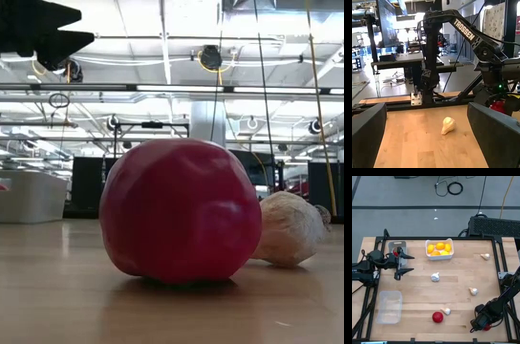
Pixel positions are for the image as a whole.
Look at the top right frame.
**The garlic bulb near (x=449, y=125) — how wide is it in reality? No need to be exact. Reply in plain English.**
That'd be about 4 centimetres.

